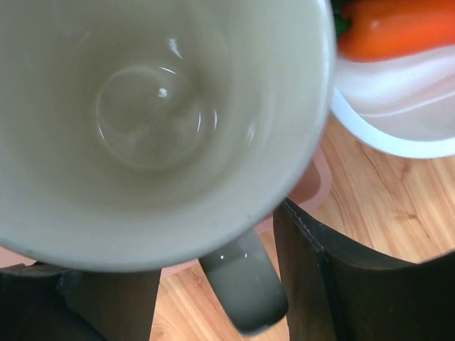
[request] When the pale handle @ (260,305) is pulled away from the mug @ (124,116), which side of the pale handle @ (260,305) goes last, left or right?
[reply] left
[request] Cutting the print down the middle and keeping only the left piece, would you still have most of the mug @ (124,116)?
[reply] yes
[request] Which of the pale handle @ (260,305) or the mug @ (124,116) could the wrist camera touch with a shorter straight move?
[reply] the pale handle
